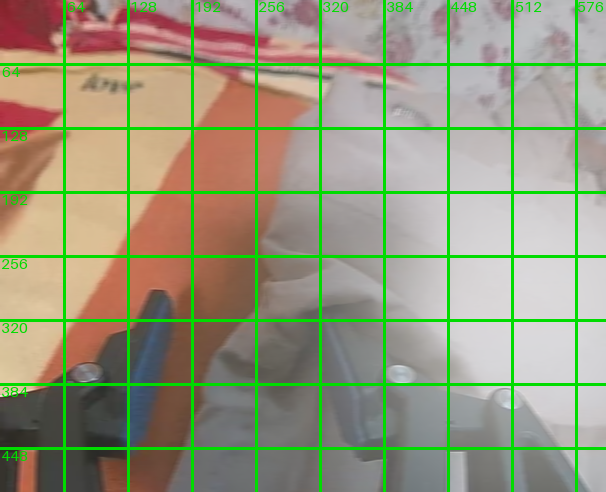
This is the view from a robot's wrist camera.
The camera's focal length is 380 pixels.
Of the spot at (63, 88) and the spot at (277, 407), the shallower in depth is the spot at (277, 407).
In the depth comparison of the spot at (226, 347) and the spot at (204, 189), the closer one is the spot at (226, 347).
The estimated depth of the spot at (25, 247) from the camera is 0.131 m.
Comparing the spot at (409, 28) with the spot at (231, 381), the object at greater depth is the spot at (409, 28).
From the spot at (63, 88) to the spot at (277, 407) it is 0.258 m.
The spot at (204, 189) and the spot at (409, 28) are 0.209 m apart.
